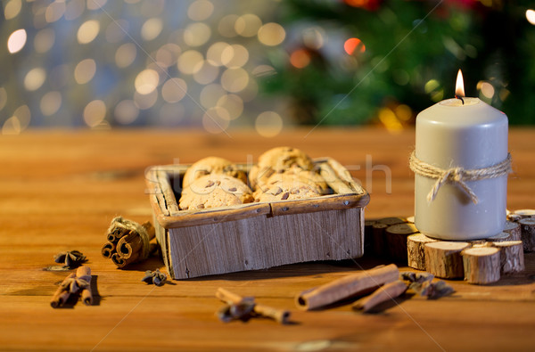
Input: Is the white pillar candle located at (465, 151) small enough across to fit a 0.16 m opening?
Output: Yes.
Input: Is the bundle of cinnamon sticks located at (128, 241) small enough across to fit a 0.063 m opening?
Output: Yes.
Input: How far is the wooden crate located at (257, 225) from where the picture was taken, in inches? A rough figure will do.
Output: About 30 in from the camera.
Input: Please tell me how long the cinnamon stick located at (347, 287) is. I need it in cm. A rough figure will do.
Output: Somewhere around 8 cm.
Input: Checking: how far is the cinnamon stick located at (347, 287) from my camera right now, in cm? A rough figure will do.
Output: Around 72 cm.
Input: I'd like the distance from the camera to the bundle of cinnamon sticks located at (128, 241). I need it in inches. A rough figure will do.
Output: The camera is 31 in from the bundle of cinnamon sticks located at (128, 241).
